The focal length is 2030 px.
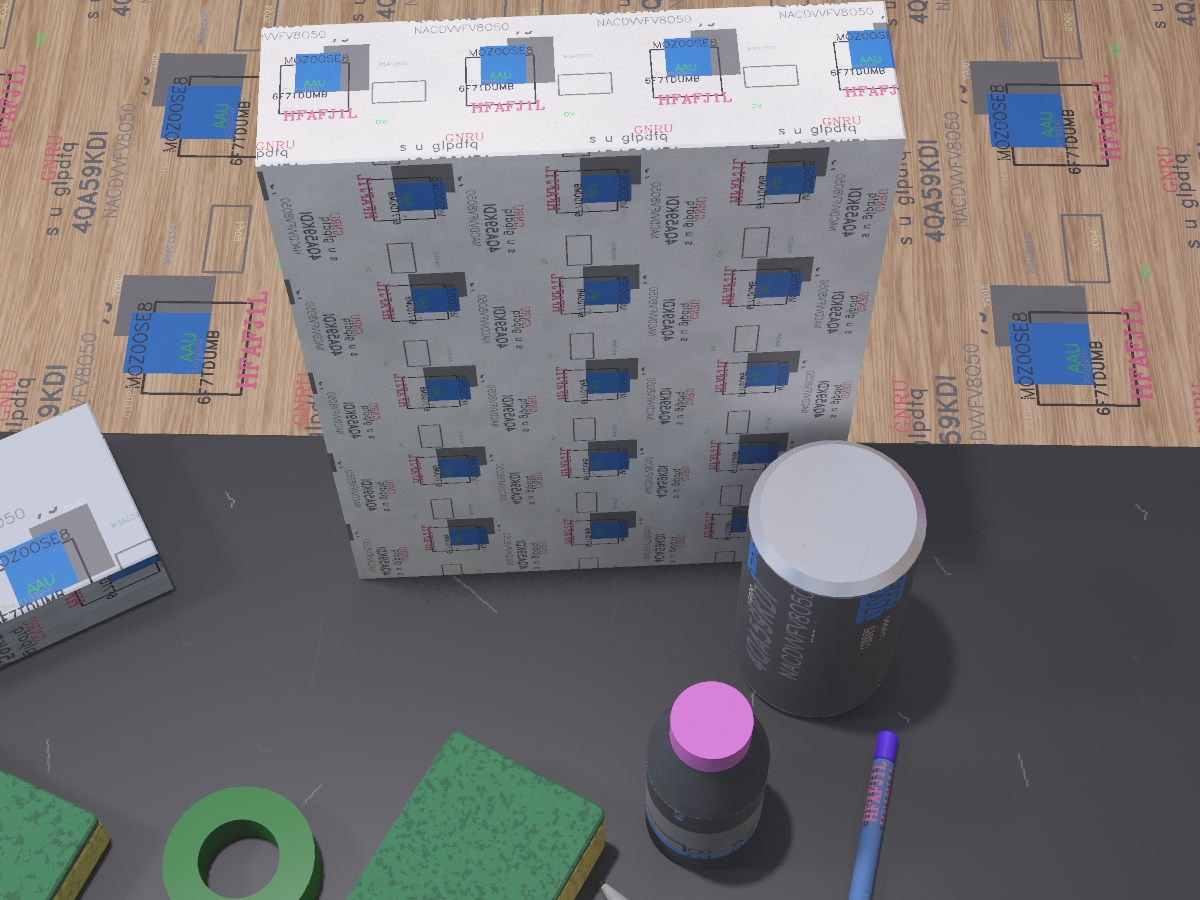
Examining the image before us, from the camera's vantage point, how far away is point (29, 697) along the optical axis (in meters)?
0.85

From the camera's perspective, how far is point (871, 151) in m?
0.63

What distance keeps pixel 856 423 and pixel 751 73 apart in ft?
4.08

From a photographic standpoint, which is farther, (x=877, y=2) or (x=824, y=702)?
(x=824, y=702)

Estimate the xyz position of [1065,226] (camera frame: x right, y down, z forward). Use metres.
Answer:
(0.452, -0.217, 1.974)

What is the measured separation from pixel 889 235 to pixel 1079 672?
45.76 inches

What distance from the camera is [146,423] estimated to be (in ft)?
6.14

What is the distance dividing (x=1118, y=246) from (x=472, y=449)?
1316mm

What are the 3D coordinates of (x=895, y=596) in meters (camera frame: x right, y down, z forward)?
(0.110, 0.055, 0.757)

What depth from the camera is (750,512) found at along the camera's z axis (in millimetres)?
755

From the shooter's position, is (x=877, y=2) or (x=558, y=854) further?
(x=558, y=854)

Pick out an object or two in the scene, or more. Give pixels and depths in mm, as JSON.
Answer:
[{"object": "bottle", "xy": [706, 777], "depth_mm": 739}, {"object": "can", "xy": [826, 575], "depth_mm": 738}]

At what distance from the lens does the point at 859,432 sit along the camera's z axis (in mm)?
1861

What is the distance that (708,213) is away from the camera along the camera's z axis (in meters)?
0.66

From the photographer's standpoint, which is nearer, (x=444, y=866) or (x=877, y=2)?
(x=877, y=2)

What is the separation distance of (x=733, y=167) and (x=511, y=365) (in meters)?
0.13

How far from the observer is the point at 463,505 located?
82.1 cm

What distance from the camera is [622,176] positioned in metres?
0.64
